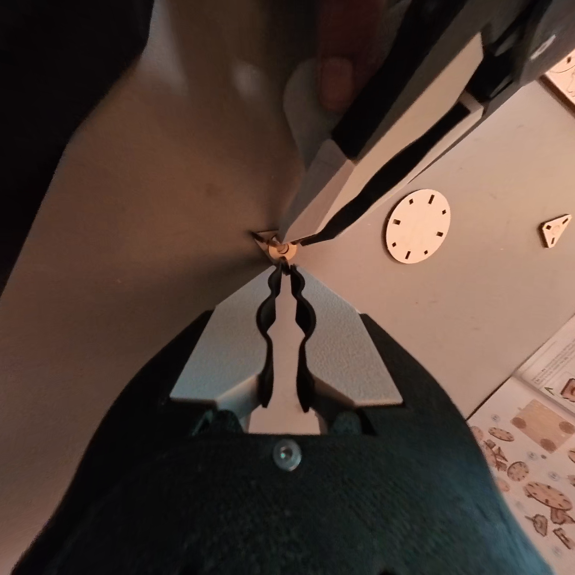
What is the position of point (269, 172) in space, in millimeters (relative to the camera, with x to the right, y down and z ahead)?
(-10, -67, 141)

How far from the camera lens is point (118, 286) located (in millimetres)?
143

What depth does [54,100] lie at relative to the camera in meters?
0.10

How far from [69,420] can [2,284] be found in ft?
0.33

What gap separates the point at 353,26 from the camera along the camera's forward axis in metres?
0.08

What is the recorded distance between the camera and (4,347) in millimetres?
140

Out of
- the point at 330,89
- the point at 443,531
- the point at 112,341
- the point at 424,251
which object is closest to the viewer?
the point at 443,531

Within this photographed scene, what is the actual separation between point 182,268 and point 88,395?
11.2cm

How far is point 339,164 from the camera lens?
0.285 feet

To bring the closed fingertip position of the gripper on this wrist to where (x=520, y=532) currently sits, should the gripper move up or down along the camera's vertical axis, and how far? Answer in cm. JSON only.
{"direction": "down", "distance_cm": 5.8}

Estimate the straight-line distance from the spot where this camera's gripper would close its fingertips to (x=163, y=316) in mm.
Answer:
87

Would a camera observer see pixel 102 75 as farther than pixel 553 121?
No

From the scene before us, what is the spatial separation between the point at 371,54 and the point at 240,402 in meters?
0.12

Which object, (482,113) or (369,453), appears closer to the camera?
(369,453)

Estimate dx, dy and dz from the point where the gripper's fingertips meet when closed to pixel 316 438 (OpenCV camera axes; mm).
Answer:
(6, 47, -100)

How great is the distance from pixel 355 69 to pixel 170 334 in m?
0.17

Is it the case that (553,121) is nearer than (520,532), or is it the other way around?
(520,532)

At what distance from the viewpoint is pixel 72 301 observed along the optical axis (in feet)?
0.46

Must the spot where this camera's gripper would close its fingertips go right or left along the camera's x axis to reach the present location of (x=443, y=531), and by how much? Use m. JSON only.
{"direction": "right", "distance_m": 0.026}

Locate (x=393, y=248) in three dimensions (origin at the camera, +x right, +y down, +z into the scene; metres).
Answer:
(0.078, -0.029, 0.177)

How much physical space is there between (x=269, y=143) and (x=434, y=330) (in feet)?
0.69

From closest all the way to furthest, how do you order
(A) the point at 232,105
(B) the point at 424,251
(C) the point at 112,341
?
(A) the point at 232,105, (C) the point at 112,341, (B) the point at 424,251

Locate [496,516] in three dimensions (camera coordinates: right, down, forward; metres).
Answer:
(0.039, 0.043, 0.045)

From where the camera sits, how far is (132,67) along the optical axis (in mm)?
110

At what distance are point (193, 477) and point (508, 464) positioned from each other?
37.7 cm

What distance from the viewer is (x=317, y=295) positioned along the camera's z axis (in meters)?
0.10

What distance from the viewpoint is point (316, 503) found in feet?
0.14
